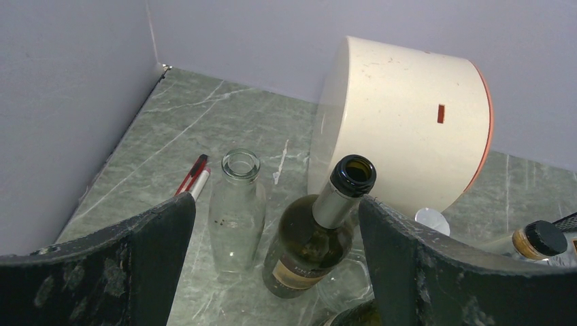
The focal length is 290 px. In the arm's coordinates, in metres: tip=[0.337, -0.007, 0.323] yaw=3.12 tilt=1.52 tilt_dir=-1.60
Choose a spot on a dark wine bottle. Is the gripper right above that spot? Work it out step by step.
Dark wine bottle: pixel (311, 242)
Going straight down, the gripper lands at: (239, 309)
Offset right in the picture ~ 0.049 m
Offset up in the picture ~ 0.024 m
Picture right, in the arm's axes = (cos(yaw), sin(yaw)) = (cos(3.12), sin(3.12)) = (-1.000, 0.022)
Picture up, in the arm's axes = (-sin(yaw), cos(yaw)) = (-0.022, -1.000)
Move = offset right * picture right + offset up * picture up = 0.049 * (-1.000, 0.022) + 0.024 * (-0.022, -1.000) = (-0.050, -0.023) m
Goal = tip + move = (0.337, -0.007) + (-0.050, -0.023) = (0.287, -0.030) m
Length of the move = sqrt((-0.050)**2 + (-0.023)**2) = 0.055 m
Lined up (within 0.02 m)? 0.055 >= 0.02, so no
